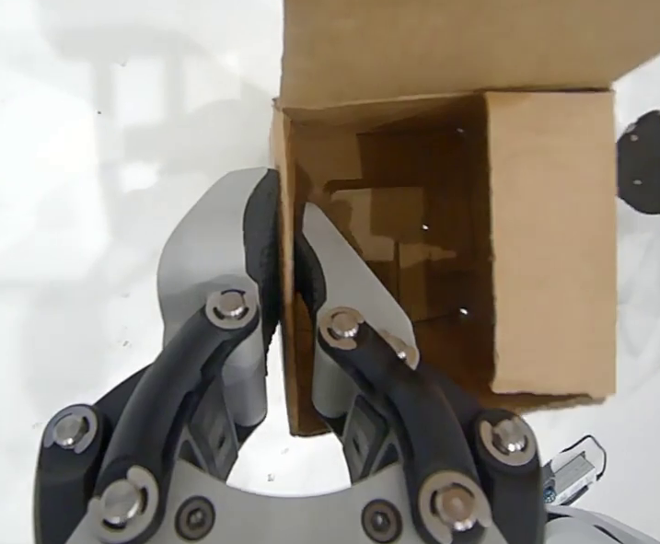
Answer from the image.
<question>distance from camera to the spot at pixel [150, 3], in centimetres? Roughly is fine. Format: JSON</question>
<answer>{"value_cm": 14}</answer>
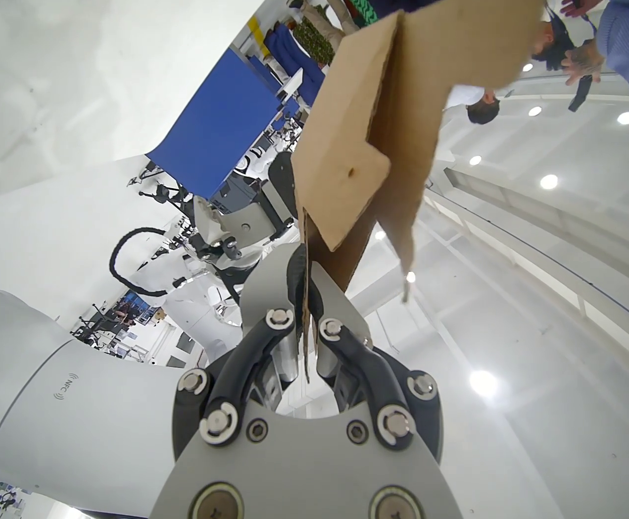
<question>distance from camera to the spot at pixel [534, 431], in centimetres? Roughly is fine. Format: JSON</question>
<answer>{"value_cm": 297}</answer>
